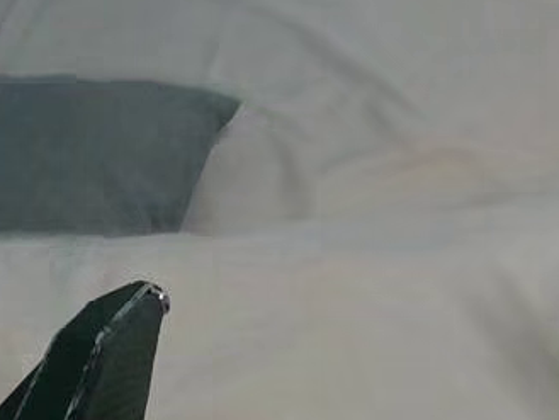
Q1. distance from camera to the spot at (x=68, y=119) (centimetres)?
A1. 57.9cm

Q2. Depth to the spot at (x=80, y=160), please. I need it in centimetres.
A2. 54.4cm

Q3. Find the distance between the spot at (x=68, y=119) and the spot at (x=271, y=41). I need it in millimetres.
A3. 299mm

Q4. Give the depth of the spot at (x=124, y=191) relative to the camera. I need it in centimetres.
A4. 52.8cm

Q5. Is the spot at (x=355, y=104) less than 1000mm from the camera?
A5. yes

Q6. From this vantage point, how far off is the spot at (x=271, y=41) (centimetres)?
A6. 80.0cm

